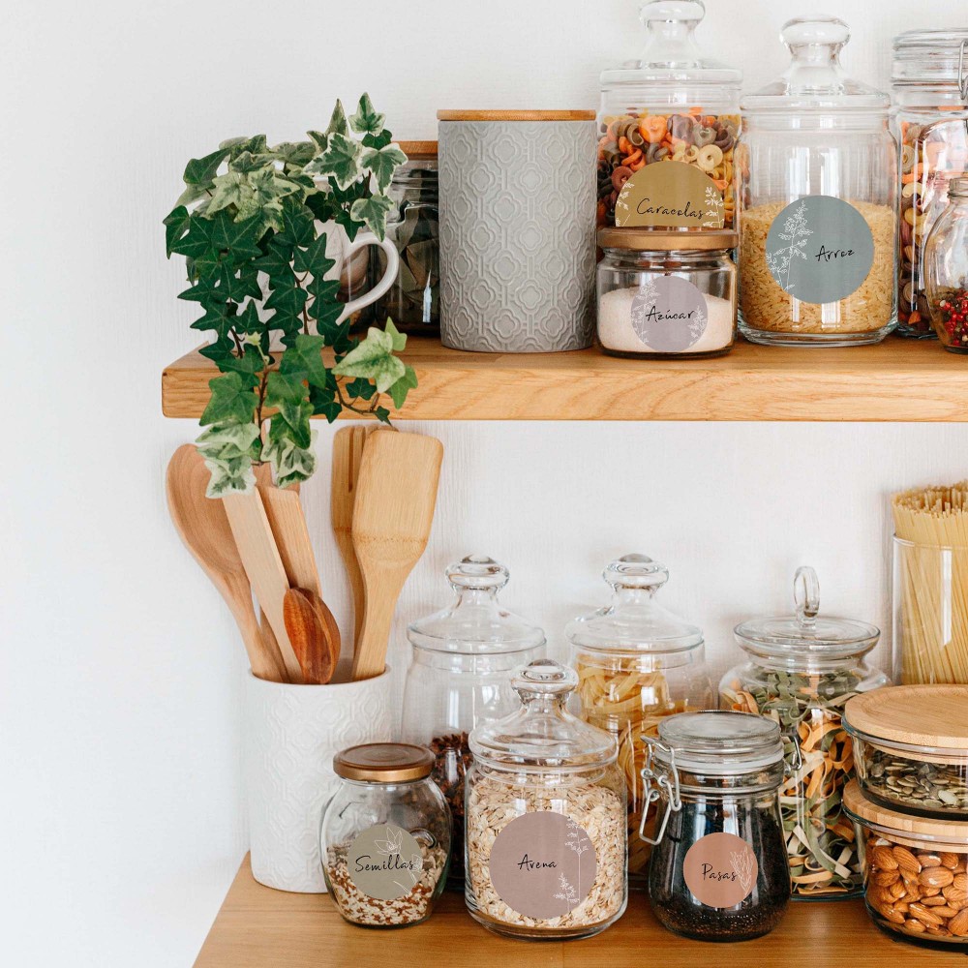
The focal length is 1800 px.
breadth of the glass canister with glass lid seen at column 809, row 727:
0.11 metres.
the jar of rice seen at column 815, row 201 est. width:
0.10 metres.
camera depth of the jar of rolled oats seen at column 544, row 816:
1.14 metres.
